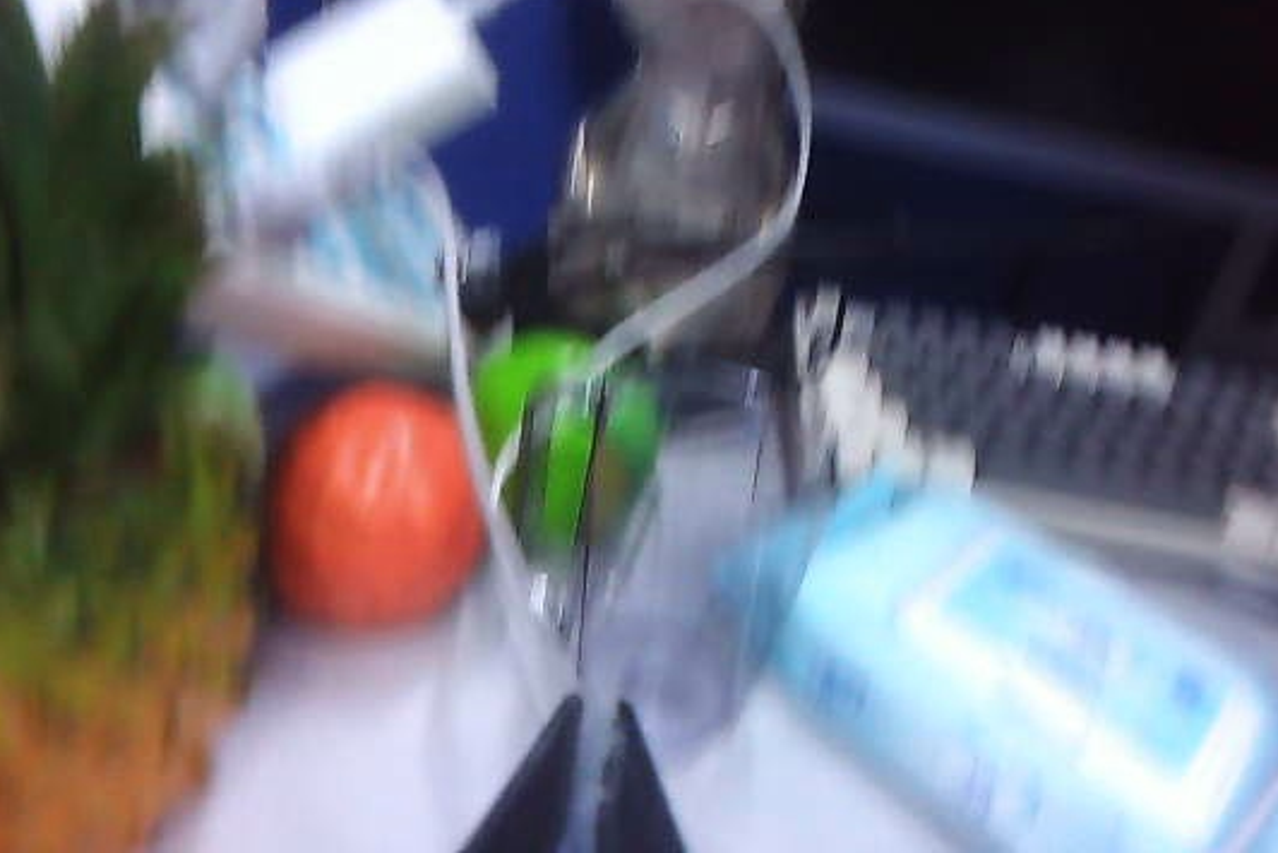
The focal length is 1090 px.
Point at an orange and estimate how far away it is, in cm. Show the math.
Location: (375, 515)
Edge pixels: (375, 383), (375, 625)
Size in pixels = 625 - 383 = 242 px
Real size ≈ 8.1 cm
Distance from the camera = focal length · real size / size in pixels = 1090 · 8.1 / 242 = 36.5 cm
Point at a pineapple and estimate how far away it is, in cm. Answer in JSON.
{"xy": [87, 455], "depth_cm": 22.5}
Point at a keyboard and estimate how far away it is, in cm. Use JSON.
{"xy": [1240, 469], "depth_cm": 53.3}
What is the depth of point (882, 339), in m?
0.560
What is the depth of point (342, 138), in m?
0.392
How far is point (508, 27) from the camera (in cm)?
57.3
